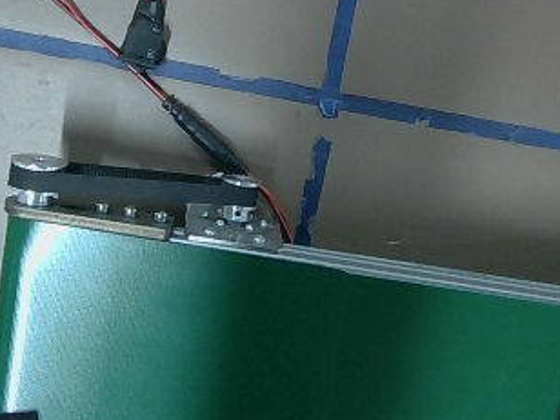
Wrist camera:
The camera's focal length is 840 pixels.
- Tell me how far into the scene the surface at (133, 346) sits, measured from the camera. I need it in inches. Number only.
= 16
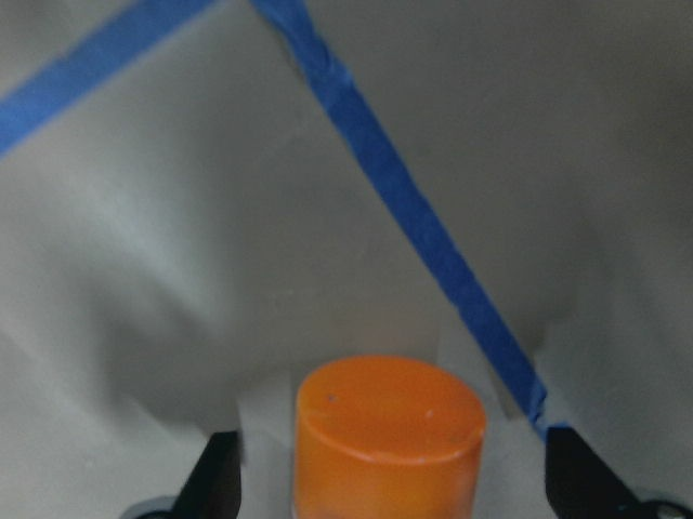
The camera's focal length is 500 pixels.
- Tell me how far into the scene the surface at (235, 162) sits, measured from the camera. I need it in inches. Number only.
= 5
